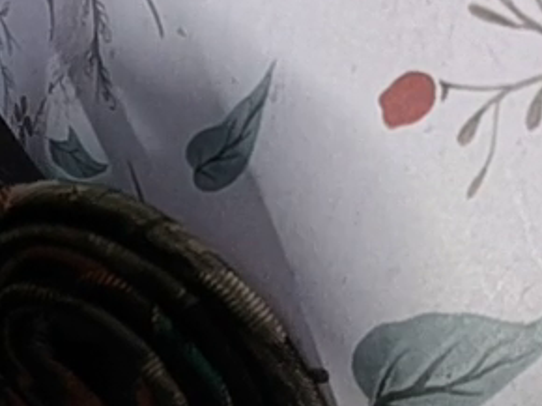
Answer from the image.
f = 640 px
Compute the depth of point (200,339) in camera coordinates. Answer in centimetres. 9.1
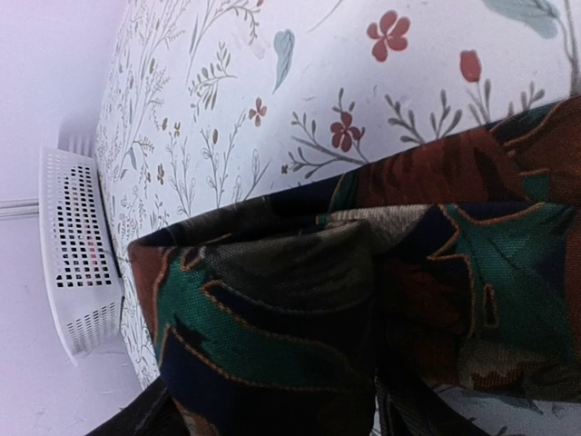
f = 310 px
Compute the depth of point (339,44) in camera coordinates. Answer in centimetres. 9.8
